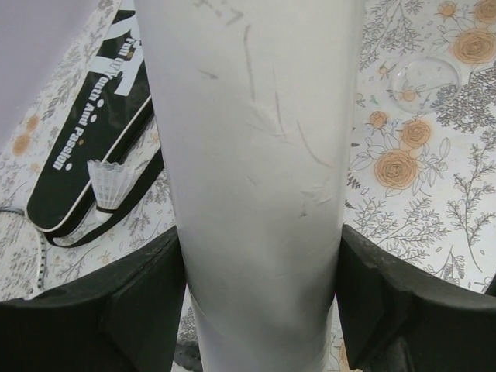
To drag the thin black strap at (149, 176) toward the centre of the photo, which way should it be pulled, left or right? -> right
For someone behind the camera facing the same way, is the shuttlecock at (112, 176) on their right-hand side? -> no
